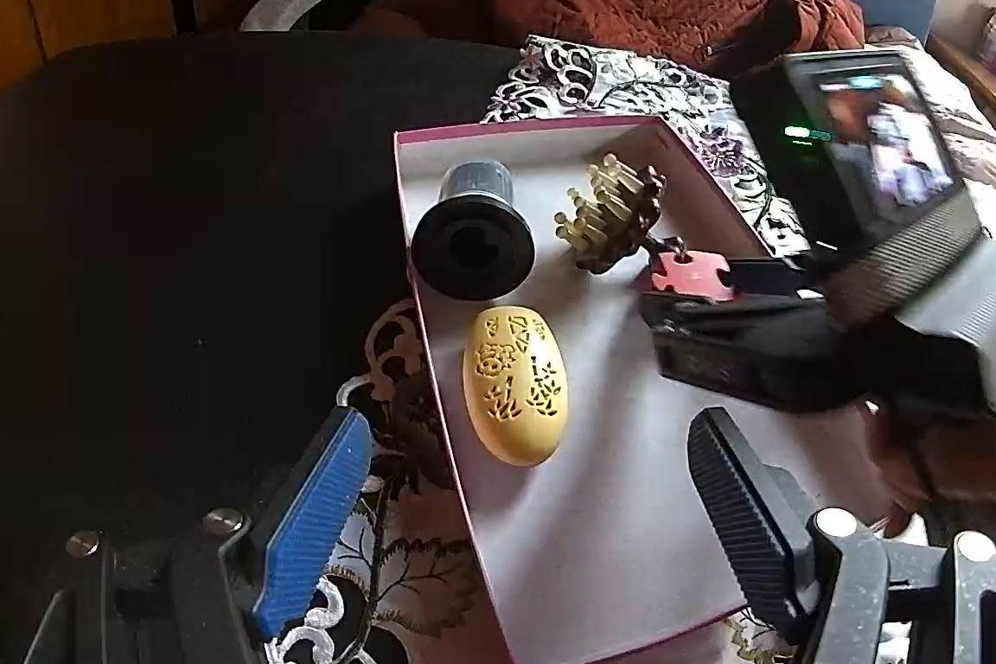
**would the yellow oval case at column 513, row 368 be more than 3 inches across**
no

